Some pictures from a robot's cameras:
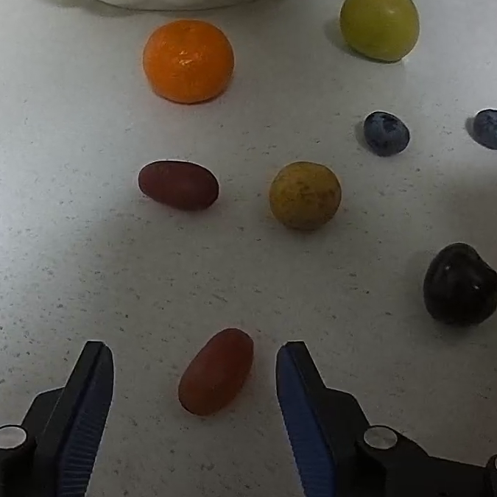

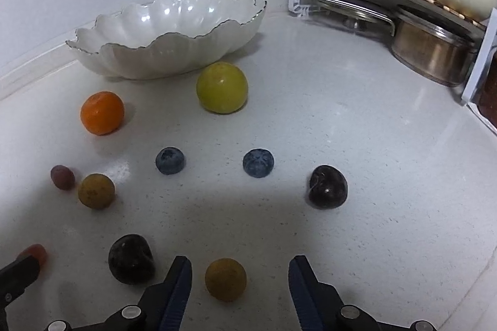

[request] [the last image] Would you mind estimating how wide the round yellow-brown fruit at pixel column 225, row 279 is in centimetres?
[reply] 2.3
